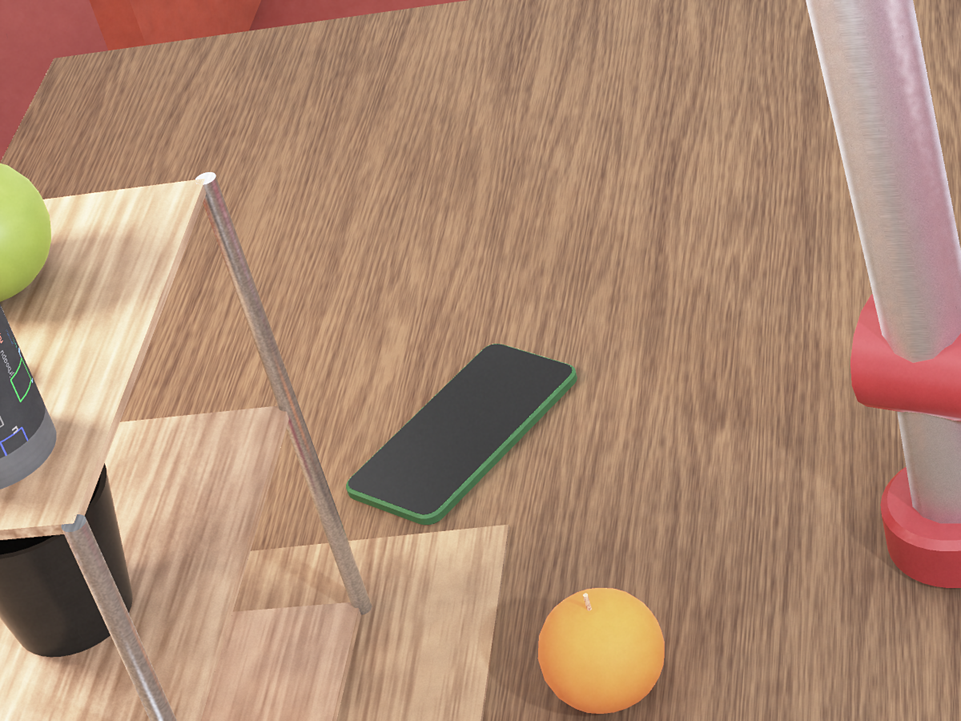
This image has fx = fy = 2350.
Operator: Need the closer of point (498, 140) and the phone seen at (460, 433) to the camera.
Robot: The phone seen at (460, 433)
Operator: Checking: how far is point (938, 374) from my camera right now?
Robot: 117 cm
Operator: Checking: how far is point (158, 589) from my camera right now?
Robot: 116 cm
Operator: Distance from point (46, 264) to the phone seen at (460, 433)?
Robot: 37 cm
